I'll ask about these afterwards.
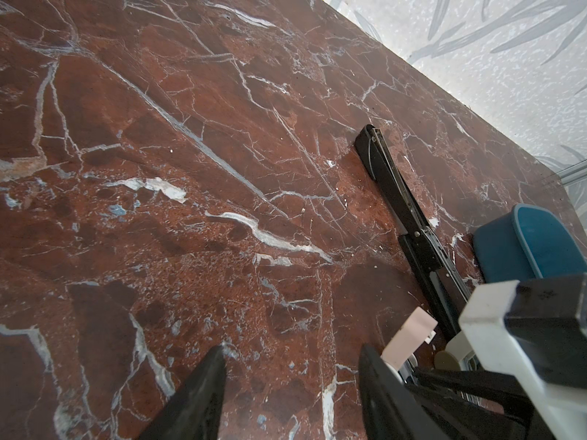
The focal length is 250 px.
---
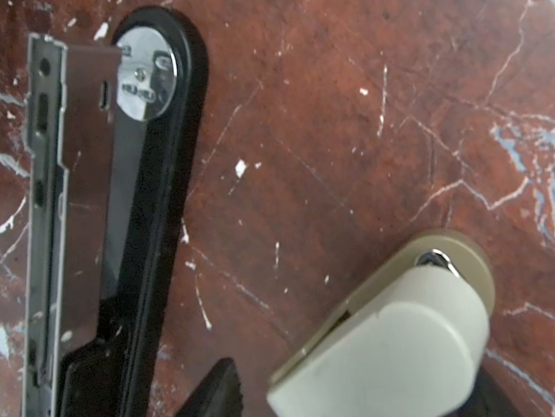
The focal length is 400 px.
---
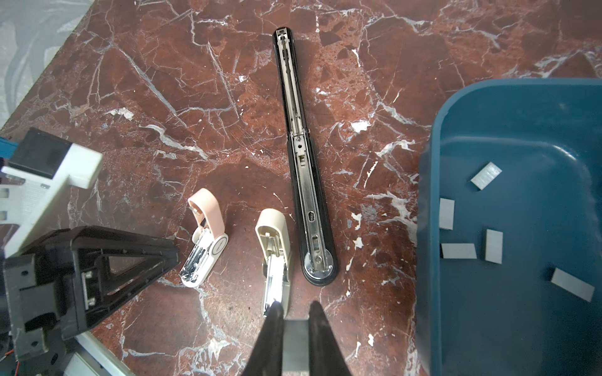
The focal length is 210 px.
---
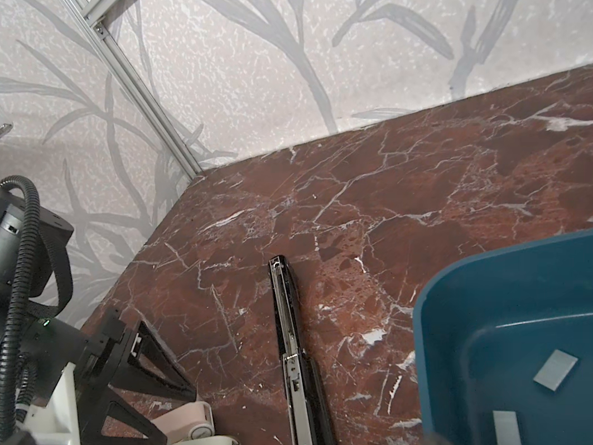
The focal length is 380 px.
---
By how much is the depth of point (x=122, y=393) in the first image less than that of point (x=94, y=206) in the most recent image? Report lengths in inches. 23.5 inches
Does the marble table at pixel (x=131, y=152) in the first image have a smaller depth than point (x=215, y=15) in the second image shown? no
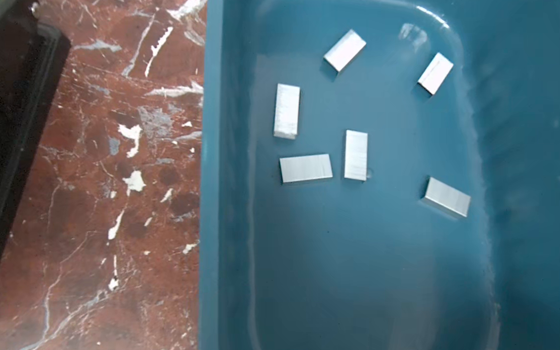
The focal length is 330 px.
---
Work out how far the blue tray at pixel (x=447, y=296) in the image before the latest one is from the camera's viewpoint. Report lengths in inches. 12.1 inches
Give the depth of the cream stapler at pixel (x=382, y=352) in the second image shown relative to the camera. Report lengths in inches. 3.2 inches
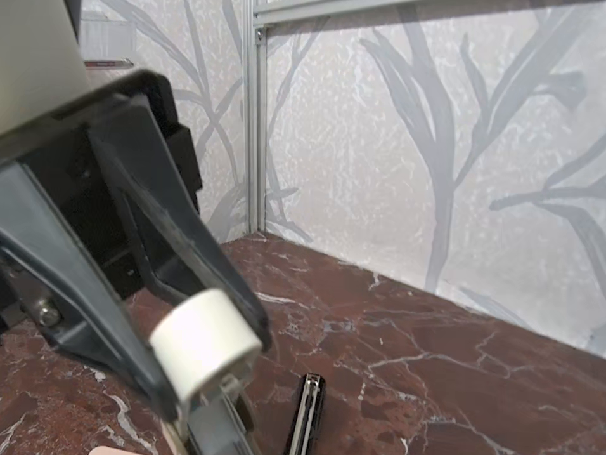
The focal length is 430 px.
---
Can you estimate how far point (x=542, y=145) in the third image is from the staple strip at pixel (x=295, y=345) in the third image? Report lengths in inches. 11.1 inches
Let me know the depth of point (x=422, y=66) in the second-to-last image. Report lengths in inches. 8.4 inches
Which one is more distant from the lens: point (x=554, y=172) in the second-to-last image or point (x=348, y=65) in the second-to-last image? point (x=348, y=65) in the second-to-last image
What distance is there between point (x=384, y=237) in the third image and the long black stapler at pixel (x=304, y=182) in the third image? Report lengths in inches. 3.8 inches
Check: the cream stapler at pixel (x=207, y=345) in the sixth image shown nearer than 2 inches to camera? no
